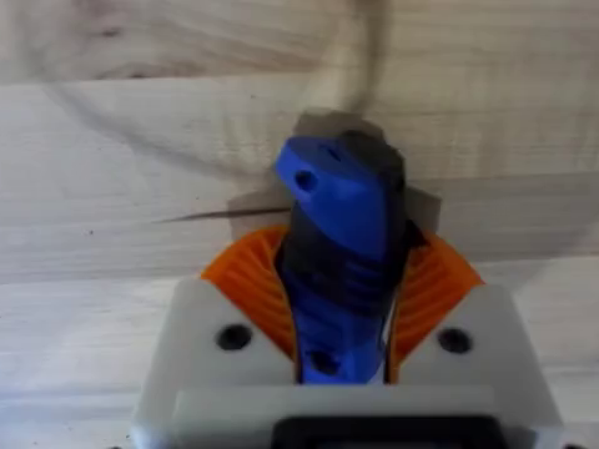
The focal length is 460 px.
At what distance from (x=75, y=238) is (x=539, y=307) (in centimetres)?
22.1

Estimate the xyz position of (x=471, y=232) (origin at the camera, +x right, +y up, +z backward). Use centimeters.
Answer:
(7.5, -0.4, -19.5)

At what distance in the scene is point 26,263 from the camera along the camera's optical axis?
0.21 metres

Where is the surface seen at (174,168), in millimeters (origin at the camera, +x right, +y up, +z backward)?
(-48, 22, -181)

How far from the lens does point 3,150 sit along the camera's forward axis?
0.588 ft

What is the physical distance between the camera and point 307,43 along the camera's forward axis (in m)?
0.15

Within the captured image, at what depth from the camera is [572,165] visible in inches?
6.80

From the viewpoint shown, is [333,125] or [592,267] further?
[592,267]

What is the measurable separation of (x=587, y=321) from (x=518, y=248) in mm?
70

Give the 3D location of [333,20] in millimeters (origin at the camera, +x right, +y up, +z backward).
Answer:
(11, 66, -145)

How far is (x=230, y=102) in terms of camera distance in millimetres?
164

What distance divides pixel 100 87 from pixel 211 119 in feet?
0.12

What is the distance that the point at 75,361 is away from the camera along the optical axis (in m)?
0.26

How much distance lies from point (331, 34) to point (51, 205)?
0.13 metres

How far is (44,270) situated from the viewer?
0.22 meters

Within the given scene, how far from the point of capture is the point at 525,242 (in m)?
0.20

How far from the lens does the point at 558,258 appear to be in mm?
202

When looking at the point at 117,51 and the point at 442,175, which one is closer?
the point at 117,51

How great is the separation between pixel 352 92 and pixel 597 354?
208 millimetres

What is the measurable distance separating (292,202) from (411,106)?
0.201ft

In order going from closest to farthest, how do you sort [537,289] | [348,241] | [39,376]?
1. [348,241]
2. [537,289]
3. [39,376]

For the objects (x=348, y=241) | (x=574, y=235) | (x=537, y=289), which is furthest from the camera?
(x=537, y=289)

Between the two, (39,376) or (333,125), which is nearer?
(333,125)
